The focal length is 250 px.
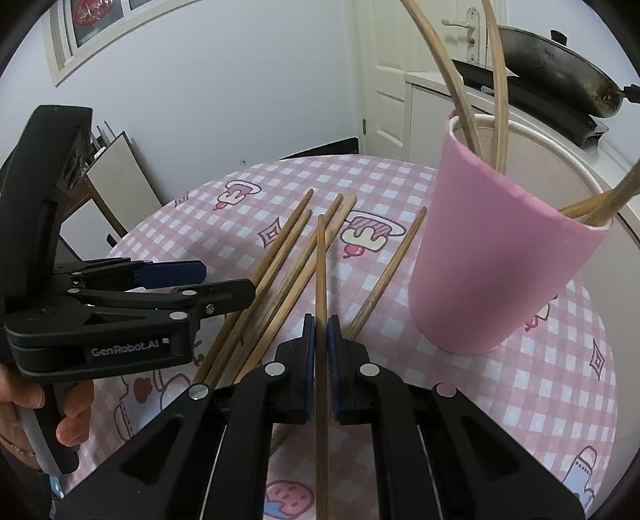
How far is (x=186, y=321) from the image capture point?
0.079 meters

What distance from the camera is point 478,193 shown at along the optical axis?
0.060 metres

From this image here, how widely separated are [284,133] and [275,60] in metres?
0.476

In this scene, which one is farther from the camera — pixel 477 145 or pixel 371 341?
pixel 371 341

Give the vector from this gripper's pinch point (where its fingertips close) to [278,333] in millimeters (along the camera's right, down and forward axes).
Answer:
(-27, 8, 19)

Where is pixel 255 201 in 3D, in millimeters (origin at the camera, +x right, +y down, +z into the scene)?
(-64, -60, 238)

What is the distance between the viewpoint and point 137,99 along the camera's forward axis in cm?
83.1

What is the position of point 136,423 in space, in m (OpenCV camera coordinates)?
(-0.129, 0.115, 0.109)

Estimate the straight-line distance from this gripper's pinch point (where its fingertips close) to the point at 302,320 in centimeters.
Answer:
2.6

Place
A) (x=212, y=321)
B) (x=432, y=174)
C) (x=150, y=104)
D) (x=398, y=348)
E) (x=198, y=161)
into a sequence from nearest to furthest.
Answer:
(x=398, y=348), (x=212, y=321), (x=432, y=174), (x=150, y=104), (x=198, y=161)

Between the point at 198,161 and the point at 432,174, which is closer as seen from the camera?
the point at 432,174

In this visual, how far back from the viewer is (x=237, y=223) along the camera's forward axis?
0.220 meters

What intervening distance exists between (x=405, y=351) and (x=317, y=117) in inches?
61.60

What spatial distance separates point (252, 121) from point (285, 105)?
211mm

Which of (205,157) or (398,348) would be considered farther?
(205,157)

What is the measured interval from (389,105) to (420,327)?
52.78 inches

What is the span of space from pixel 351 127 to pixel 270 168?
1486 millimetres

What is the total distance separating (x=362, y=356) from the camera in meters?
0.090

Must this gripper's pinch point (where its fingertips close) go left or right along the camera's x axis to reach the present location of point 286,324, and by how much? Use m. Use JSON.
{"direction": "left", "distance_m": 0.022}

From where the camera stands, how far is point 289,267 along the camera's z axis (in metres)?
0.179

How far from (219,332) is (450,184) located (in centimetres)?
15.7

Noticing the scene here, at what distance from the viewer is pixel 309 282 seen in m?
0.169

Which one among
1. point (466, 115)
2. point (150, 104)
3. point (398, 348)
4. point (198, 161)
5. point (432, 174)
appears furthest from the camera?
point (198, 161)

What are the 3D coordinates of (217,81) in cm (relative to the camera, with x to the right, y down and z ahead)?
(-54.1, -95.3, 98.2)

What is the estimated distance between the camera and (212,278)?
7.19 inches

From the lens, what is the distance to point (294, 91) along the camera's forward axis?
3.917ft

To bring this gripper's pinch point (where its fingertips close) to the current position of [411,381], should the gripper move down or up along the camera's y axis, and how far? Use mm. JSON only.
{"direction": "down", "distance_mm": 30}
